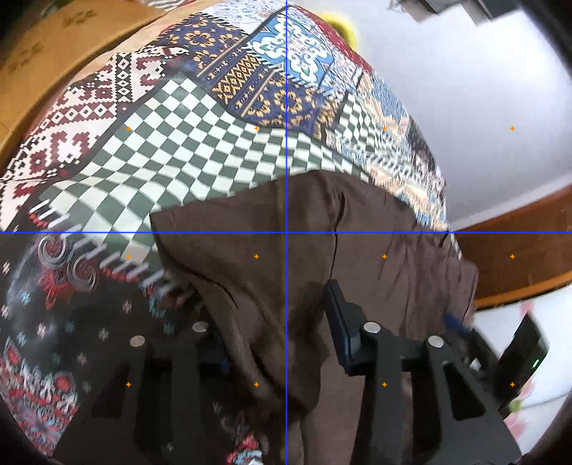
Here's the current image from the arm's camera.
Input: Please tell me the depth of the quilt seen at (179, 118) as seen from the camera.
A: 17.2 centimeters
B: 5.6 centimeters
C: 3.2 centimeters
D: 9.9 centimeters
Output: A
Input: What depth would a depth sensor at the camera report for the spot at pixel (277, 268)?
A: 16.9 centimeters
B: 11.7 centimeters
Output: B
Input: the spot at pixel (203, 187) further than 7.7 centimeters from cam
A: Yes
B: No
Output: A
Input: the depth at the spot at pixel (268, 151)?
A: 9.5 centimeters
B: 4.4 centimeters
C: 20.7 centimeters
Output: C
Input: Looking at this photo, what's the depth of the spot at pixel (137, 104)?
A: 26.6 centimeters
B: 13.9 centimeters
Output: B
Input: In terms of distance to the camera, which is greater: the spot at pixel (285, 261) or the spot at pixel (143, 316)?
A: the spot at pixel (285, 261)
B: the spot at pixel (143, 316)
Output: A
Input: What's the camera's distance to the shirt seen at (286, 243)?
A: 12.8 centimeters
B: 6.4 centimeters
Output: A
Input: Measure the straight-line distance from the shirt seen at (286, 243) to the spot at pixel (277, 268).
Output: 1.7 centimeters
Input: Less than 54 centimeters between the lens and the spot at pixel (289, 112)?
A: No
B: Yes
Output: B
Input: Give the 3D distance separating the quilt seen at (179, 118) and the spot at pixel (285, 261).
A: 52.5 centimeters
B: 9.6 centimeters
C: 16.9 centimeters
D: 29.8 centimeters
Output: C
